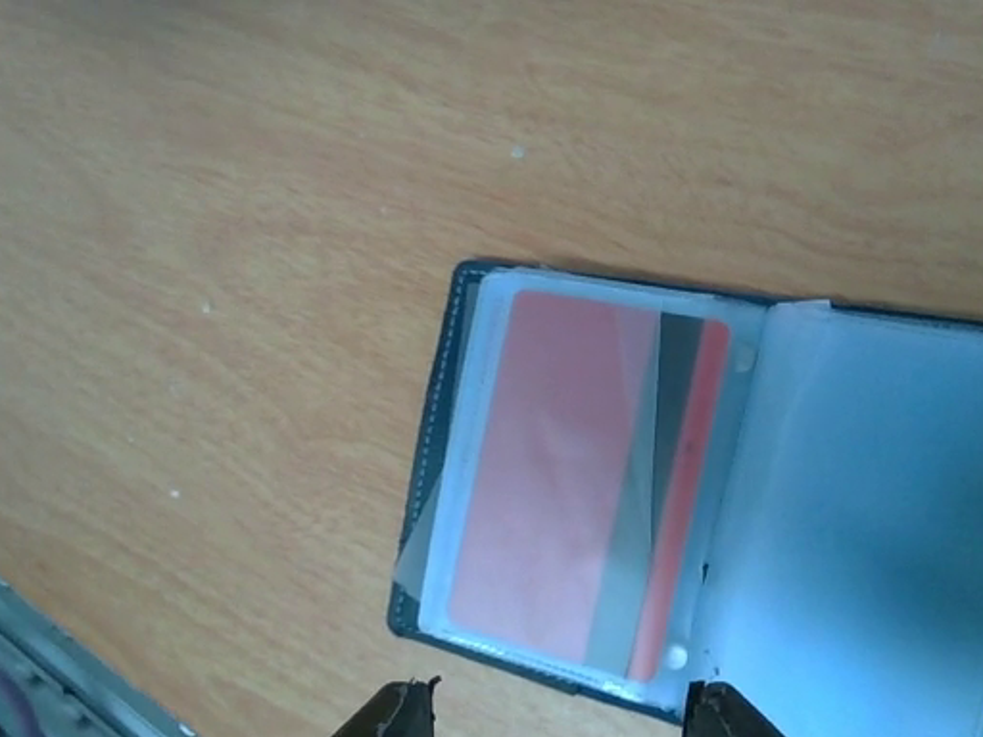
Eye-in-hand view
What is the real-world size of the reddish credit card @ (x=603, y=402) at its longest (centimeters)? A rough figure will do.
~8 cm
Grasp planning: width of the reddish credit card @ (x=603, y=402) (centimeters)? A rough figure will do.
~5 cm
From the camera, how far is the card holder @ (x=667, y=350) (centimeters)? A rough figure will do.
~17 cm
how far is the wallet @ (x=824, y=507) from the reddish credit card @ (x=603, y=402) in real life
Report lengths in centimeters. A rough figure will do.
~5 cm
